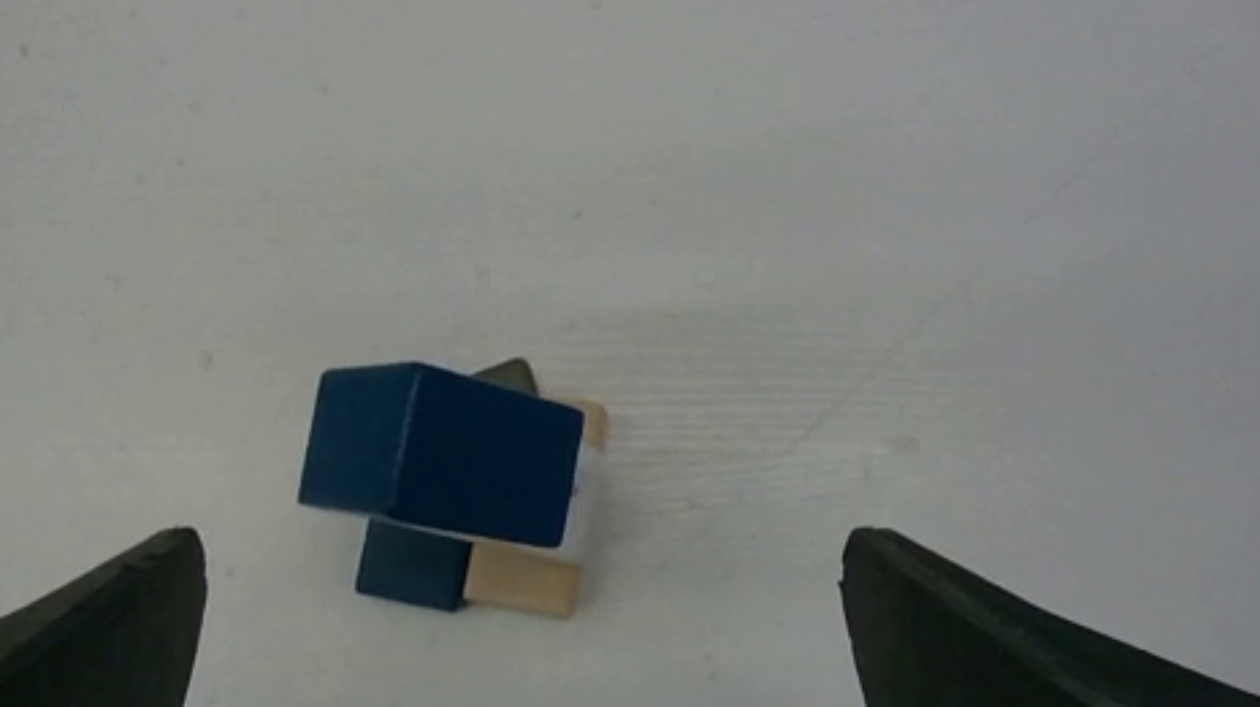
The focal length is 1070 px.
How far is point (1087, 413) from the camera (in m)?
0.290
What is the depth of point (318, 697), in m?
0.303
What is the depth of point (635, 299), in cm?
31.1
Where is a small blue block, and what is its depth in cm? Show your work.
Pixel: (418, 567)
Edge pixels: (361, 555), (464, 577)
Size in the image = √((464 − 361)² + (577 − 555)²) = 105 px
Actual size ≈ 3.0 cm
Depth = focal length × actual size / size in the image = 1070 × 3.0 / 105 = 30.6 cm
